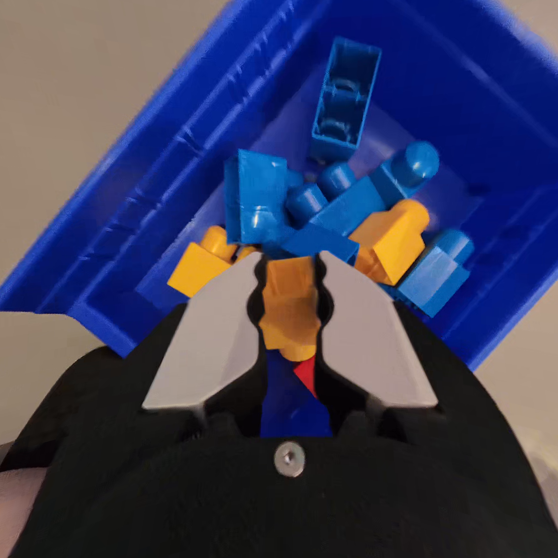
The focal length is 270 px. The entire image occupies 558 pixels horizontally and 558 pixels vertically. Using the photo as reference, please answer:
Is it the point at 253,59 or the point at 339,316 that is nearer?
the point at 339,316

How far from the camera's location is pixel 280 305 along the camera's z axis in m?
0.133

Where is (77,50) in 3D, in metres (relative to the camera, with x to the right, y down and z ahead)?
(-0.171, -0.195, 0.236)

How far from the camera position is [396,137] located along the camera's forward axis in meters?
0.222

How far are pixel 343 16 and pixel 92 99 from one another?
0.705 ft

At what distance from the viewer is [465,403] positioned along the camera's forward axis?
0.062 metres

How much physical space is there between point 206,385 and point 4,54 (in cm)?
35.1

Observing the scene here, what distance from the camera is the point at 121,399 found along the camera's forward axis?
68 mm

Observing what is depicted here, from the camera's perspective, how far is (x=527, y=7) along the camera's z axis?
0.209m

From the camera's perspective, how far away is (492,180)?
198 mm

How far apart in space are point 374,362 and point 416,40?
7.83 inches

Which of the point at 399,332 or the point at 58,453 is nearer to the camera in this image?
the point at 58,453

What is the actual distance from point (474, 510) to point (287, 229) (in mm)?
163

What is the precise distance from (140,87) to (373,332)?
28.0 cm

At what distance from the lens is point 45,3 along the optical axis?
0.234 meters

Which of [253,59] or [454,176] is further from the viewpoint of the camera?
[454,176]

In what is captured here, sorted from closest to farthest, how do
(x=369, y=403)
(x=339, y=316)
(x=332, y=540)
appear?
(x=332, y=540) → (x=369, y=403) → (x=339, y=316)

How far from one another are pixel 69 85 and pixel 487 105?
0.326 metres

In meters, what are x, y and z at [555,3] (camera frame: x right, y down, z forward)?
(0.235, -0.232, 0.207)

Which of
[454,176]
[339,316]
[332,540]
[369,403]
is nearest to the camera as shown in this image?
[332,540]

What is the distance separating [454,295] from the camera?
0.571 ft

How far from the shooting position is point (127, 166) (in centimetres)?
14.9

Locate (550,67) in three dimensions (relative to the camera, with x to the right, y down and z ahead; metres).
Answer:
(0.136, -0.105, 0.123)
